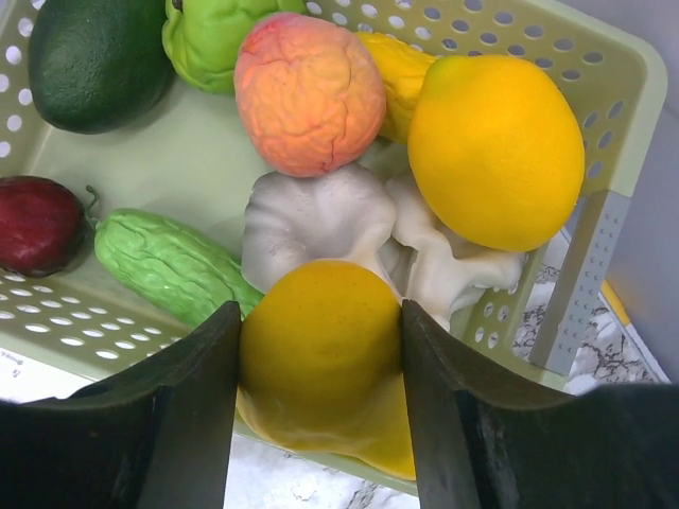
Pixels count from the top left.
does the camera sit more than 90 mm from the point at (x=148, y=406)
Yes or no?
no

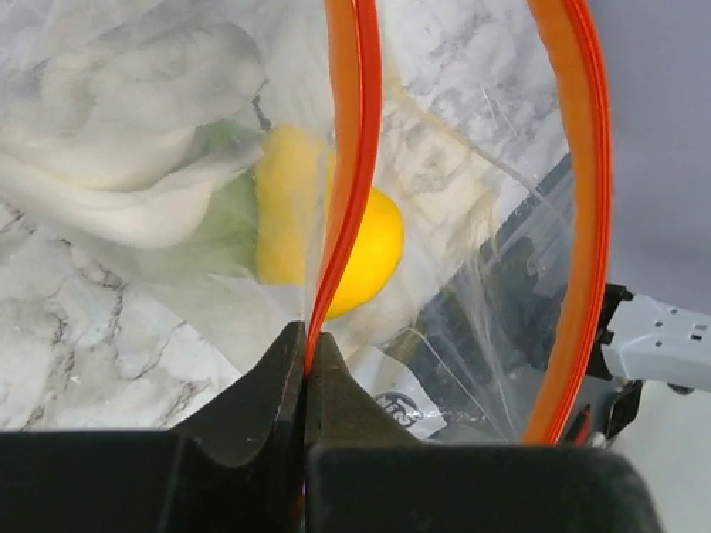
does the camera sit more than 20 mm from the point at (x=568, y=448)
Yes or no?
yes

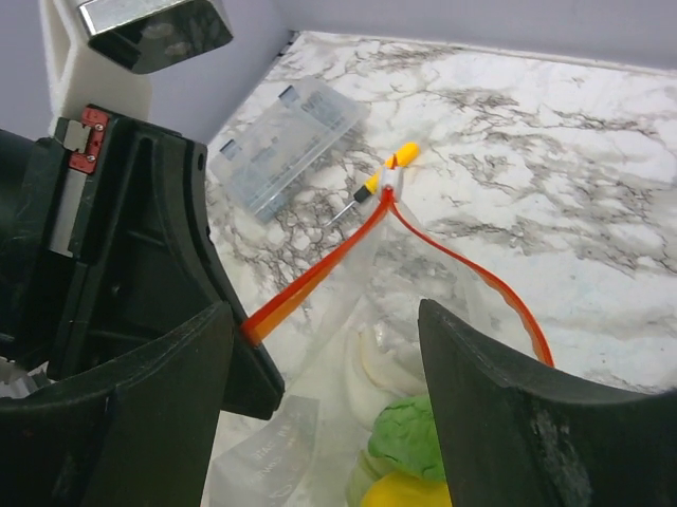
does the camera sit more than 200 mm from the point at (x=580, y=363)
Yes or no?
yes

